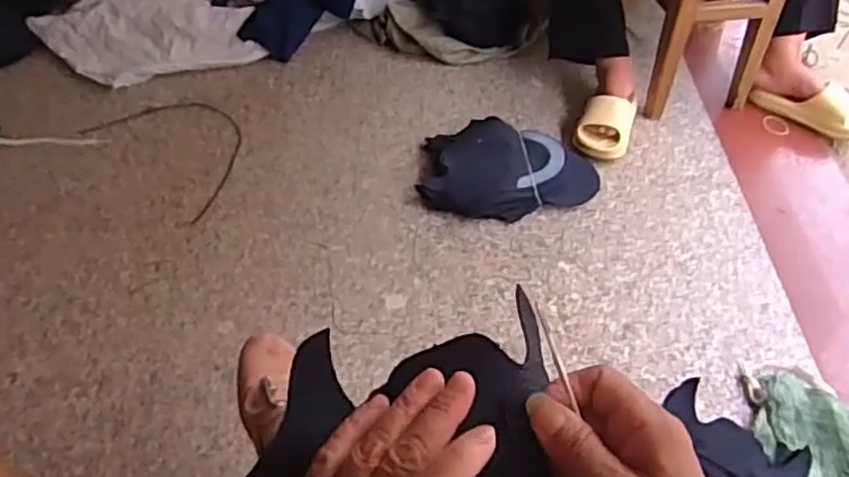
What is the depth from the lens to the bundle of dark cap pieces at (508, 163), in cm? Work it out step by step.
Edge pixels: (422, 159), (600, 182)
True size across the line of sight ≈ 32.1 cm
Size in pixels = √((600 - 422)² + (182 - 159)²) = 179 px
Focal length ≈ 700 px
Distance from the camera = focal length · true size / size in pixels = 700 · 32.1 / 179 = 125.5 cm
